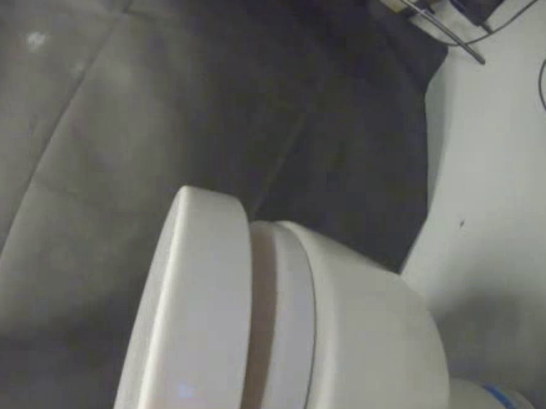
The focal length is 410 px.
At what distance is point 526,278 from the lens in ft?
1.734

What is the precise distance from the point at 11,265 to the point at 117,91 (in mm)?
382

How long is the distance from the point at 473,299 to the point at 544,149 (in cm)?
33.0

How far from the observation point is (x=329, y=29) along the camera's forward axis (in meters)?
0.741

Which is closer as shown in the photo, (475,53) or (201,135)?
(201,135)

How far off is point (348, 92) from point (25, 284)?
69.9cm

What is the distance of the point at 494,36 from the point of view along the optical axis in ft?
2.712

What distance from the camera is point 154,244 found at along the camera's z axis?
64.7cm

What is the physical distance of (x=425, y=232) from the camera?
0.788 meters

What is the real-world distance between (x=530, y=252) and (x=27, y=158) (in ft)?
2.705

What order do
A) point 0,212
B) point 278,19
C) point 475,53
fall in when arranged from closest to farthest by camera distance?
point 0,212, point 278,19, point 475,53

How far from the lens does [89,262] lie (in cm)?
62.6

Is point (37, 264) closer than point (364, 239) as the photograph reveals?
Yes

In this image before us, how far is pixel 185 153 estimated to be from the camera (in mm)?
651

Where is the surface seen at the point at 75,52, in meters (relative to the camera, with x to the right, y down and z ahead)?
(-0.326, -0.323, 0.603)

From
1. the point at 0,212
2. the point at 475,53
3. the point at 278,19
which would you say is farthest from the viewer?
the point at 475,53

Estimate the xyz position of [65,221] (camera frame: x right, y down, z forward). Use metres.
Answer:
(-0.341, 0.016, 0.615)

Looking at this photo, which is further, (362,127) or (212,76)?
(362,127)

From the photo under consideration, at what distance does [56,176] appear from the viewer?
1.998 ft

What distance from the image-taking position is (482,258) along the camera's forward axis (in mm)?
627

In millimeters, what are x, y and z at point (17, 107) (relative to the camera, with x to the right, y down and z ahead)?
(-424, -221, 589)

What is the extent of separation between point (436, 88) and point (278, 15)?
0.489m

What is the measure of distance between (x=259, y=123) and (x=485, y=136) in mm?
450
